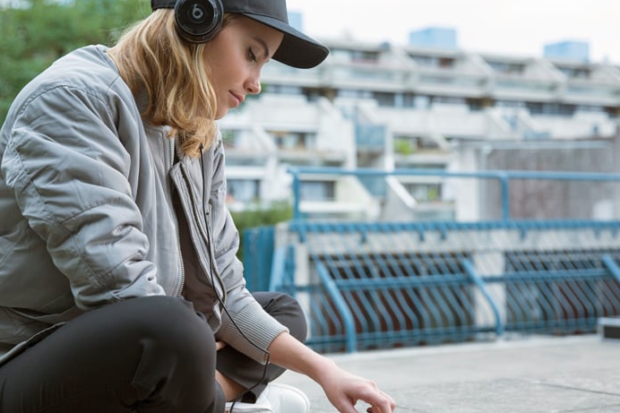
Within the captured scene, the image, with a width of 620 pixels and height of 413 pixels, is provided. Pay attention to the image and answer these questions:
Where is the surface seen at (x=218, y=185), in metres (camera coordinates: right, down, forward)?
(-0.25, -0.06, 2.41)

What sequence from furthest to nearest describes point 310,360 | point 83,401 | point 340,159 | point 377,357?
point 340,159 → point 377,357 → point 310,360 → point 83,401

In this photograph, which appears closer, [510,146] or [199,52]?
[199,52]

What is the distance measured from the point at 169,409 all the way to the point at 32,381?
29cm

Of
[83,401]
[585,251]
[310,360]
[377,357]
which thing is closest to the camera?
[83,401]

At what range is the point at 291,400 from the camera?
2.51 m

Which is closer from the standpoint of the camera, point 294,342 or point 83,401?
point 83,401

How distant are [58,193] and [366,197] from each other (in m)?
14.2

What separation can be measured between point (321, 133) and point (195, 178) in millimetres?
42131

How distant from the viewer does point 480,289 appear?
24.9 ft

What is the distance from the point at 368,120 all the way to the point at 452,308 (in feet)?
119

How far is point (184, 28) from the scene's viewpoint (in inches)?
76.6

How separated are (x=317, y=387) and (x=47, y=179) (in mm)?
2363

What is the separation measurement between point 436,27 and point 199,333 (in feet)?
218

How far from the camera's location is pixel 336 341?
7.02m

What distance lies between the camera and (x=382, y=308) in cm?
763

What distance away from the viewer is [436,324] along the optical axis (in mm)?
8203

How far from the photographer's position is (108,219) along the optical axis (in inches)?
68.1

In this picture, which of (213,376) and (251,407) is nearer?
(213,376)

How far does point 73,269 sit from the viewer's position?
174cm

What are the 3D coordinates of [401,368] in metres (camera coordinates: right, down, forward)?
(0.60, 1.06, 5.77)

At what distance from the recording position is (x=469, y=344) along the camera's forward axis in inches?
287

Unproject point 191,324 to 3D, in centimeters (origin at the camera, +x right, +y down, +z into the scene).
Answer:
(-24, 24, 174)
